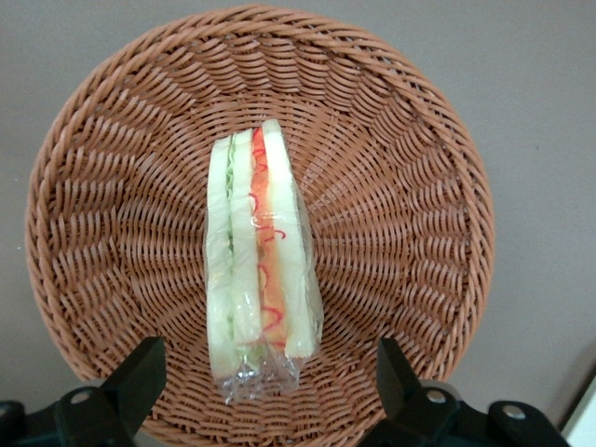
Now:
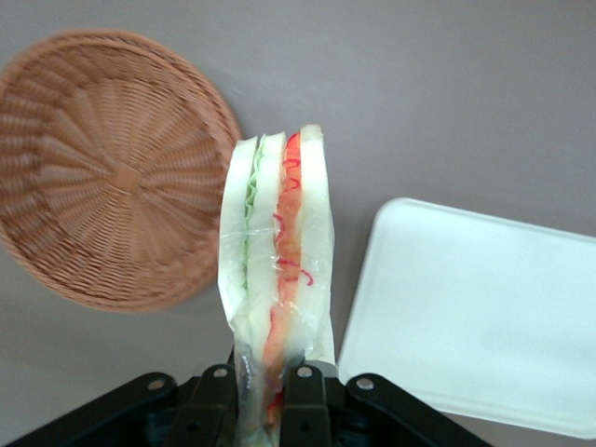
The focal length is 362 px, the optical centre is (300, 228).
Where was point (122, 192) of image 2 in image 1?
hidden
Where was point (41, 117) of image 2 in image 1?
[154, 129]
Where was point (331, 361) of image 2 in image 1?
moved
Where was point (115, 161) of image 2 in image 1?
hidden
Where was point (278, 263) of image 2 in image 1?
moved
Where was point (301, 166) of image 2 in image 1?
moved
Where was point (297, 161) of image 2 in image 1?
moved
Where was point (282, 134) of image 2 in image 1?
moved
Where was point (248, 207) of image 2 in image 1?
moved
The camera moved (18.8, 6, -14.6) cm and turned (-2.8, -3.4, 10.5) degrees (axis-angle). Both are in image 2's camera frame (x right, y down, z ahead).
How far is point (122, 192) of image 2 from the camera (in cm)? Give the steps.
Same point in image 1: hidden, so can't triangulate
Estimated depth ≈ 41.6 cm
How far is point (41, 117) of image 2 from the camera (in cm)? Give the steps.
Same point in image 1: (154, 129)
Lens distortion: small
Without the rotation = (154, 129) rotated by (2.8, 3.4, -10.5) degrees = (160, 139)
Disparity in x = 160 - 41 = 119 px
Pixels from centre = 160 - 300 = -140 px
Depth = (focal length · move right - pixels from centre · move ahead) / disparity = (362 · 18.8 - (-140) · (-14.6)) / 119 = (6805.6 - 2044) / 119 = 4761.6 / 119 = 40.0 cm
